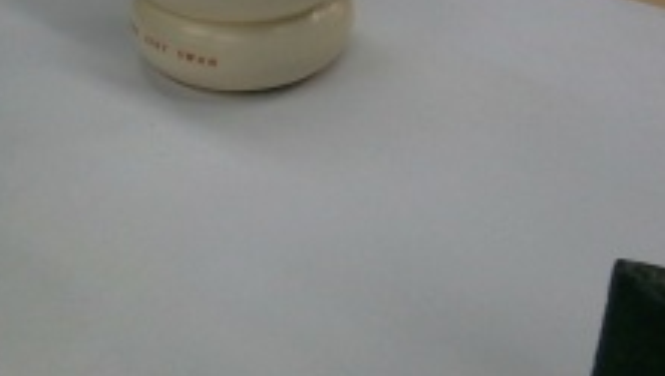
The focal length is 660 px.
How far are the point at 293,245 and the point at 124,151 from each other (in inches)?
3.27

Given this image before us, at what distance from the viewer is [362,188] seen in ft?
0.825

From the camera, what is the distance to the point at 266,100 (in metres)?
0.290

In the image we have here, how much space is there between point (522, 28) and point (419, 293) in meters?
0.192

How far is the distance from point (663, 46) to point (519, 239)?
0.169m

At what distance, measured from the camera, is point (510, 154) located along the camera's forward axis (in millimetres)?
275

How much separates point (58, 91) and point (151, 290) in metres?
0.128

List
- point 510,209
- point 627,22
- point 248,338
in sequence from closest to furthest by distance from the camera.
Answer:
point 248,338
point 510,209
point 627,22

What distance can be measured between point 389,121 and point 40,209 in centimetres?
14.6

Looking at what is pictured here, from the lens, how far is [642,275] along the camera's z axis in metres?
0.092

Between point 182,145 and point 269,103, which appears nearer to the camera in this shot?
point 182,145

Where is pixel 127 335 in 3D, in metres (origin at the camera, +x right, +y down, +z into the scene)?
(-0.062, 0.045, 0.189)

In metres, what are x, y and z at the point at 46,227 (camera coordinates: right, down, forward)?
(-0.102, 0.013, 0.220)

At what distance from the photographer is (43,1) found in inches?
13.68

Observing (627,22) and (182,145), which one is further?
(627,22)

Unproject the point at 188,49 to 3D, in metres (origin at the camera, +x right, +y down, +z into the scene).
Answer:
(-0.061, -0.057, 0.271)

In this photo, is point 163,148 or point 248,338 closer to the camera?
point 248,338

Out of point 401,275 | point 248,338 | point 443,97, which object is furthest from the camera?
point 443,97

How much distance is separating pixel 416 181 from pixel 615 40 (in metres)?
0.157

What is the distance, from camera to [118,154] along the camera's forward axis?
254 mm

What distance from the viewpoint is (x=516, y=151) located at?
27.6cm

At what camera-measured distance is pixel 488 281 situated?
22.2 centimetres

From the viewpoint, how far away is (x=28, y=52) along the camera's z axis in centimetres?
30.8
